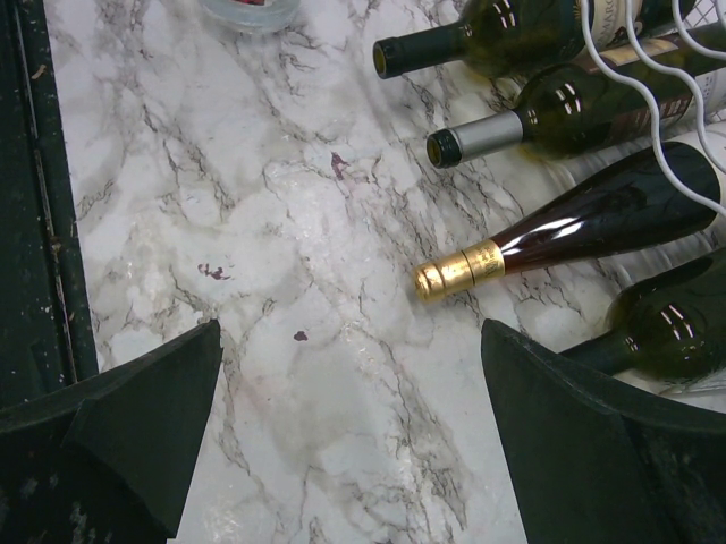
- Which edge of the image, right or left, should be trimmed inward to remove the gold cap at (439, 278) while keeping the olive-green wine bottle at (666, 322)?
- Left.
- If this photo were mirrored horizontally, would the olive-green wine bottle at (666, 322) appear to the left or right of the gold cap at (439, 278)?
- Left.
